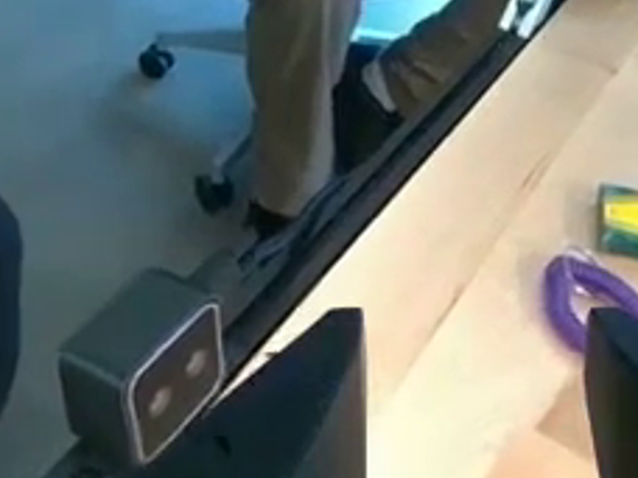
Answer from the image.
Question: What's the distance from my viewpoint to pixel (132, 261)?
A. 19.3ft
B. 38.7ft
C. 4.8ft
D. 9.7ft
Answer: C

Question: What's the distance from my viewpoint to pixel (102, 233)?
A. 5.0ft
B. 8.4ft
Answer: A

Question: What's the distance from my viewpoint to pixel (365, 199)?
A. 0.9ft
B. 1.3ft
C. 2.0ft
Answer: B

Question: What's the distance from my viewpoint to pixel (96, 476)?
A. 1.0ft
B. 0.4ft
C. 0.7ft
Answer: A

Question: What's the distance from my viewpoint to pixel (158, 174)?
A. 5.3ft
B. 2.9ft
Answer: A

